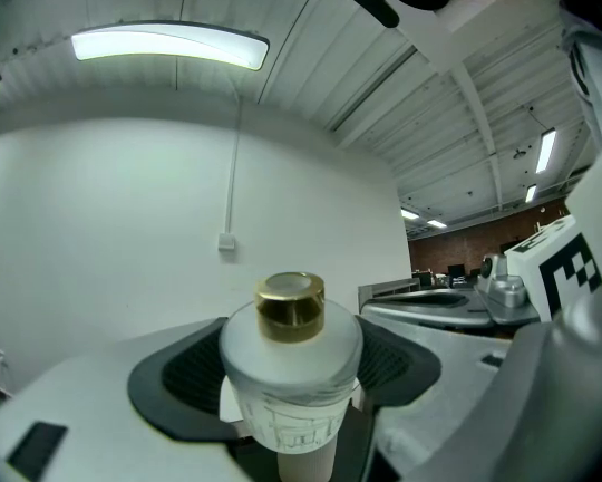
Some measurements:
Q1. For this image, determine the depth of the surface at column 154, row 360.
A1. That's 3.8 centimeters.

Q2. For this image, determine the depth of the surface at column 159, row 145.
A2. That's 77.5 centimeters.

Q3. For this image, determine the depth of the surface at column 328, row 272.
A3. That's 120.4 centimeters.

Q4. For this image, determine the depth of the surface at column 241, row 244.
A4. That's 93.5 centimeters.

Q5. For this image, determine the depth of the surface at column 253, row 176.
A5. That's 105.7 centimeters.

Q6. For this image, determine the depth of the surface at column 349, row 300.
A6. That's 125.6 centimeters.

